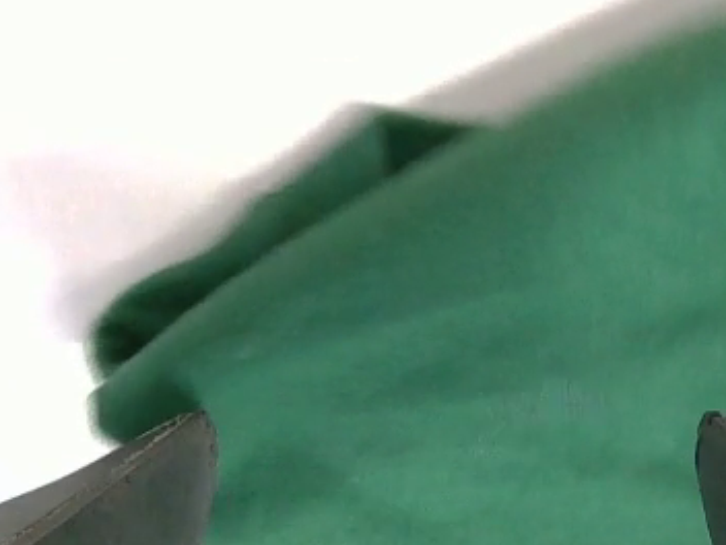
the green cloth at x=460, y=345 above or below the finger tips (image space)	above
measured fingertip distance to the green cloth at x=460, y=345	5 cm
